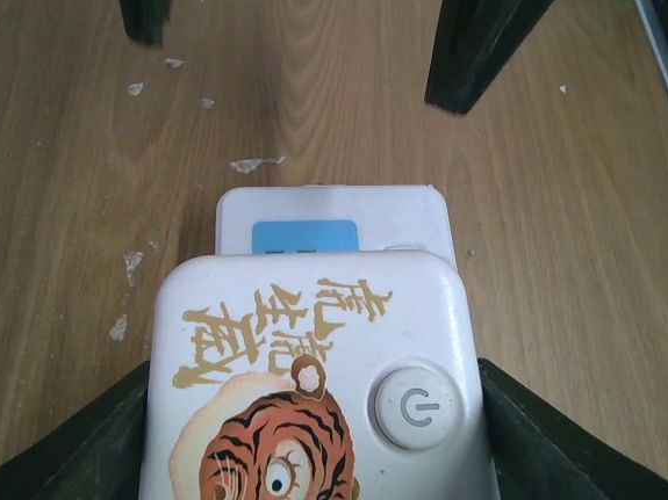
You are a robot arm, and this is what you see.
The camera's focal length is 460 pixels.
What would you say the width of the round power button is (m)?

0.014 metres

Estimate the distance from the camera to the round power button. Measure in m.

0.073 metres

